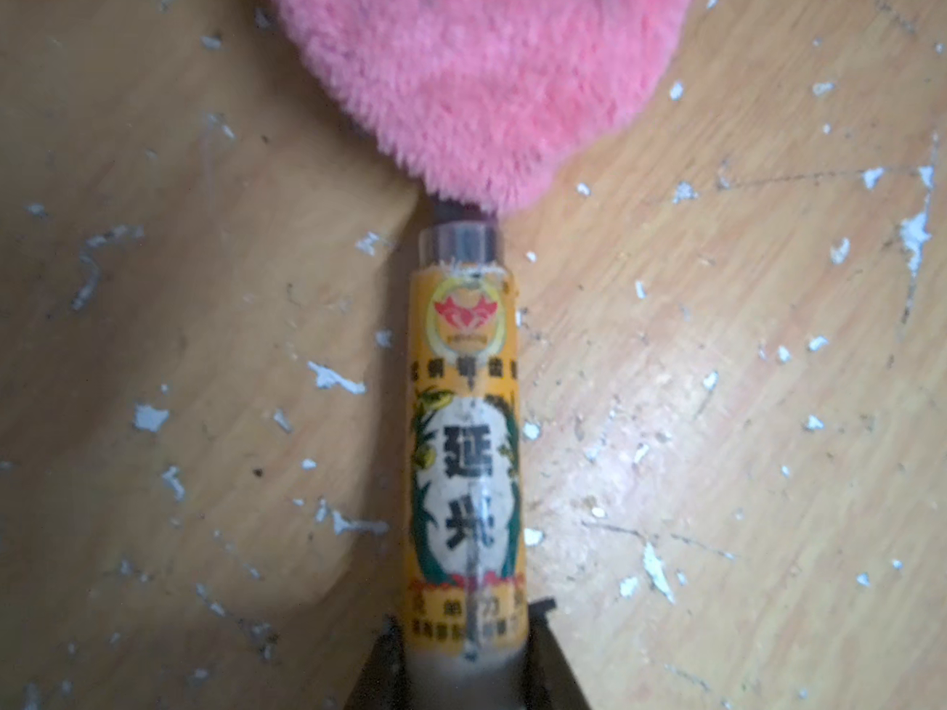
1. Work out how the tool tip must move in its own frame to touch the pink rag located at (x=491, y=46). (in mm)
6 millimetres to the right, 97 millimetres up, 37 millimetres forward
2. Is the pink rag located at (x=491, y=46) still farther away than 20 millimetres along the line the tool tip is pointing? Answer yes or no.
yes
